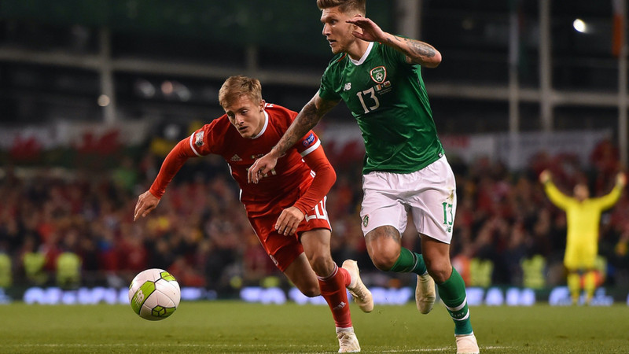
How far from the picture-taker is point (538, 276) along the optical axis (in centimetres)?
3353

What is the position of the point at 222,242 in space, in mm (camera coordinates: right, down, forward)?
(-2009, 1440, 38031)

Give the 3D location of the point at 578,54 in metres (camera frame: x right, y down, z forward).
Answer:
(10.08, -4.67, 66.25)

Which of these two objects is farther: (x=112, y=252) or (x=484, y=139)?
(x=484, y=139)

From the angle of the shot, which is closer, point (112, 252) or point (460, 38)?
point (112, 252)

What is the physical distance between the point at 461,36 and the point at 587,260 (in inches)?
1402

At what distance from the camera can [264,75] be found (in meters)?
63.1

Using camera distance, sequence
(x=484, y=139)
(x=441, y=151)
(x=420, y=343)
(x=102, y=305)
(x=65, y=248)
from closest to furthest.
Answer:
(x=441, y=151)
(x=420, y=343)
(x=102, y=305)
(x=65, y=248)
(x=484, y=139)

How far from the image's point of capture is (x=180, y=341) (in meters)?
16.5

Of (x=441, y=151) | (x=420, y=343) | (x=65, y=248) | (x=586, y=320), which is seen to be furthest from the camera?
(x=65, y=248)

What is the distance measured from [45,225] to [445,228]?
1194 inches

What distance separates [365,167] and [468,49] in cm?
5301

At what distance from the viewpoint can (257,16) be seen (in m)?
53.4

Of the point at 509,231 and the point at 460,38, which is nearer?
the point at 509,231

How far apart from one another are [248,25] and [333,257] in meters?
19.4

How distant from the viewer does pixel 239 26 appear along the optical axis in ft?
175

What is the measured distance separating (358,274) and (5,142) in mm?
40734

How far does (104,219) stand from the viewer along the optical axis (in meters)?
43.7

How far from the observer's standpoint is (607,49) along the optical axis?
66.7 m

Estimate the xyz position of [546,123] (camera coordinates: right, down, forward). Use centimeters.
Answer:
(703, -161, 5250)

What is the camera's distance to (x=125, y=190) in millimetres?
48844

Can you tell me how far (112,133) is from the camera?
173 feet

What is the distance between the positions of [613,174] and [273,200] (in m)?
25.4
